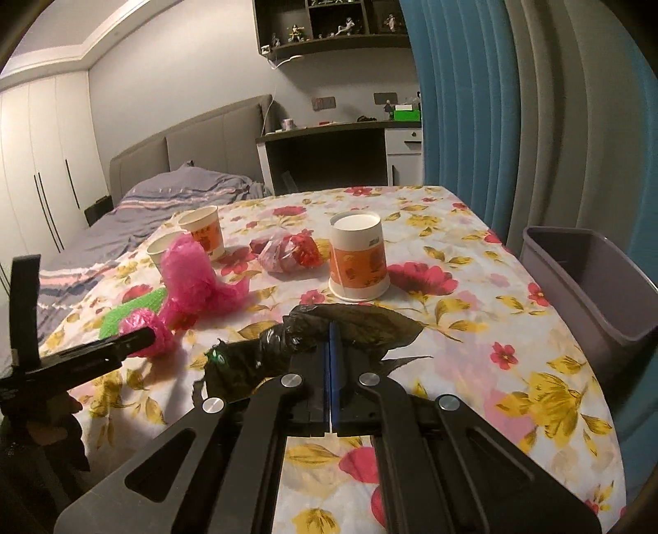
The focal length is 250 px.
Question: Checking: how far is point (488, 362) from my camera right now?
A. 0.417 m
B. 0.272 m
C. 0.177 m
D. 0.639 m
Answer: C. 0.177 m

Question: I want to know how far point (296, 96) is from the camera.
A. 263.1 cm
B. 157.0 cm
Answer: B. 157.0 cm

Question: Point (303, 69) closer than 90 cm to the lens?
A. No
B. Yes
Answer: A. No

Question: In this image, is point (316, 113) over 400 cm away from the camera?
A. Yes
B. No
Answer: B. No

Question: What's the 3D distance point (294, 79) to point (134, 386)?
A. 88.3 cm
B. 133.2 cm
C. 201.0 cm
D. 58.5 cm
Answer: C. 201.0 cm

